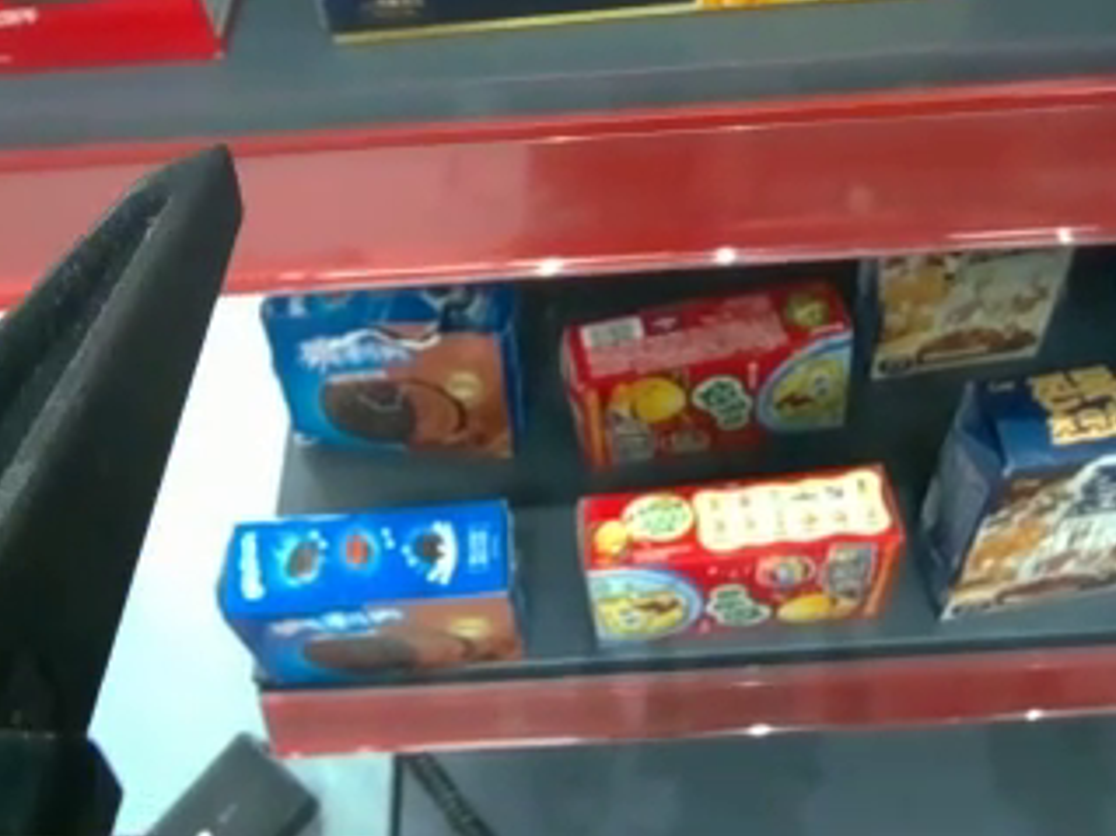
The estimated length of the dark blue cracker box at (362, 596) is 12.4 centimetres.
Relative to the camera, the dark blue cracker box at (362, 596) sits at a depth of 49.1 centimetres.
